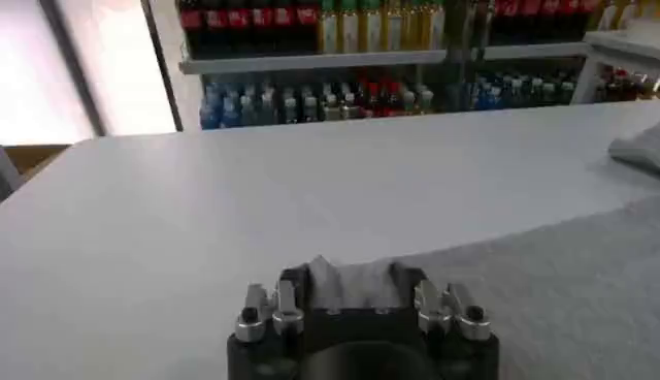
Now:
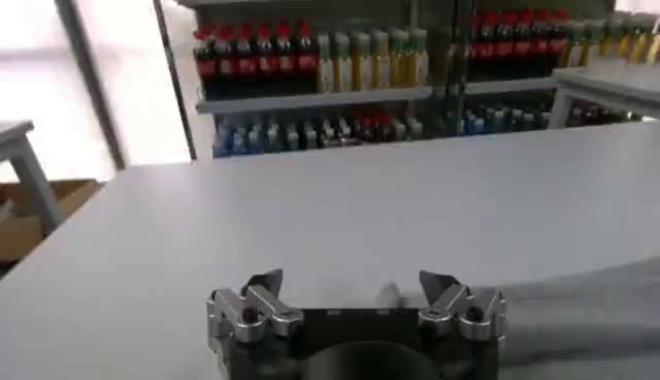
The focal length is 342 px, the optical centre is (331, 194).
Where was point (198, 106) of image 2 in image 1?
[182, 65]
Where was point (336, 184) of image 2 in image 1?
[360, 172]
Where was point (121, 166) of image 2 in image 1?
[100, 132]
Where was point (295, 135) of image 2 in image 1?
[292, 102]
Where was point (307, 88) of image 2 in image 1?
[307, 47]
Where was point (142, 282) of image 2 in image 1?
[81, 337]
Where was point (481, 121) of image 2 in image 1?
[496, 90]
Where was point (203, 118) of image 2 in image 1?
[189, 79]
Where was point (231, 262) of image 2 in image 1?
[220, 301]
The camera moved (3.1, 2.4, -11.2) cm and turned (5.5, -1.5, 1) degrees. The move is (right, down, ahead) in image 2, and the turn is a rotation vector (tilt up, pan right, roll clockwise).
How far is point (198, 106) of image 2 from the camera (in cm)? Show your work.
Same point in image 1: (182, 65)
Lens distortion: small
With the camera's turn undone = (182, 65) rotated by (-5.5, 1.5, -1) degrees = (195, 105)
Disparity in x = 195 - 198 = -3 px, too small to triangulate
Depth by eye ~ 123.7 cm
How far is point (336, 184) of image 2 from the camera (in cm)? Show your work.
Same point in image 1: (360, 172)
Lens distortion: small
With the camera's turn undone = (360, 172) rotated by (-5.5, 1.5, -1) degrees = (369, 204)
Disparity in x = 369 - 336 = 33 px
Pixels from centre = 369 - 331 = 38 px
Depth = (focal length * move right - pixels from centre * move ahead) / disparity = (342 * 3.1 - 38 * (-11.2)) / 33 = (1060.2 - (-425.6)) / 33 = 1485.8 / 33 = 45.0 cm
